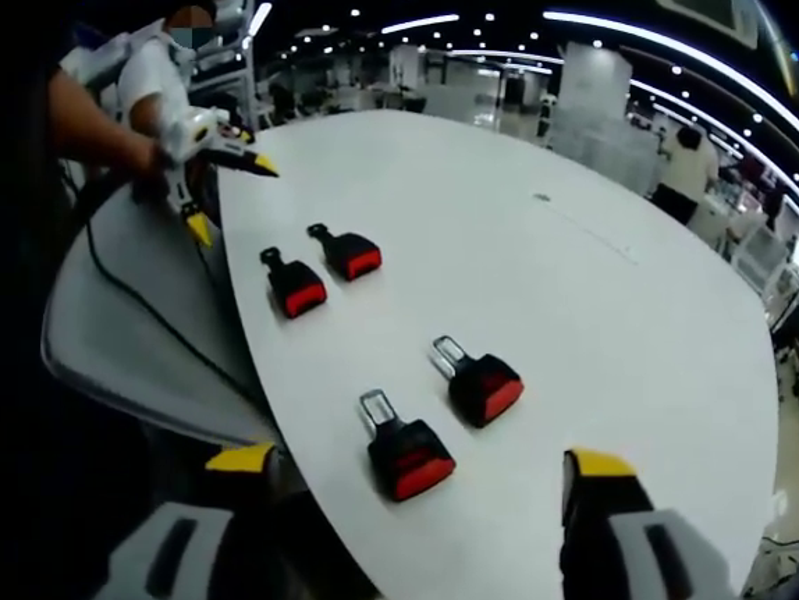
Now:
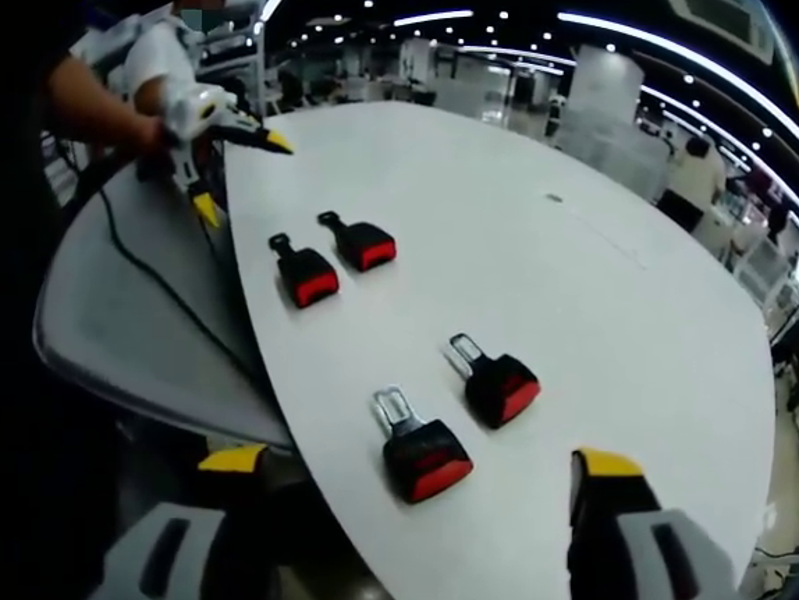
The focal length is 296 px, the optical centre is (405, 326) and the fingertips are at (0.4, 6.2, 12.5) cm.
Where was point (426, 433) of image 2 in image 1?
[408, 433]
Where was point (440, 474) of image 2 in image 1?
[423, 472]
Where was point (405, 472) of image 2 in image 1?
[389, 471]
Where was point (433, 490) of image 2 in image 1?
[417, 489]
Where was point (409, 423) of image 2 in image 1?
[393, 424]
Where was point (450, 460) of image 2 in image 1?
[432, 458]
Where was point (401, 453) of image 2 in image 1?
[385, 452]
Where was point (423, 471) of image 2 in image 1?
[406, 470]
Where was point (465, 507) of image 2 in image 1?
[452, 506]
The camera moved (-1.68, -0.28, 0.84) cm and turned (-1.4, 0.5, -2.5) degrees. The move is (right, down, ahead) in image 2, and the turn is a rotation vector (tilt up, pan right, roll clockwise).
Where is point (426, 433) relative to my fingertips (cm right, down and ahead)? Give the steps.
Same point in image 1: (408, 433)
Lens distortion: small
Corrected for the turn = (408, 433) rotated by (1.4, -0.5, 2.5) degrees = (401, 425)
Disparity in x = 401 − 426 = -25 px
Pixels from centre = 401 − 405 = -4 px
Depth = (focal length × move right − pixels from centre × move ahead) / disparity = (296 × (-1.68) − (-4) × 0.84) / (-25) = (-497.28 − (-3.36)) / (-25) = -493.92 / (-25) = 19.8 cm
Right of the camera ≈ 1.5 cm
Down from the camera ≈ 7.6 cm
Offset = (right, down, depth) − fingertips = (1.5, 7.6, 19.8) − (0.4, 6.2, 12.5) = (1.1, 1.4, 7.3) cm
Between the fingers? no
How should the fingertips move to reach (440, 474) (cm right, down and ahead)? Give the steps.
Same point in image 1: (423, 472)
Lens distortion: too large to triangulate
Depth ≈ 17.3 cm
Right of the camera ≈ 2.2 cm
Down from the camera ≈ 9.5 cm
Offset = (right, down, depth) − fingertips = (2.2, 9.5, 17.3) − (0.4, 6.2, 12.5) = (1.8, 3.3, 4.8) cm
Between the fingers? no
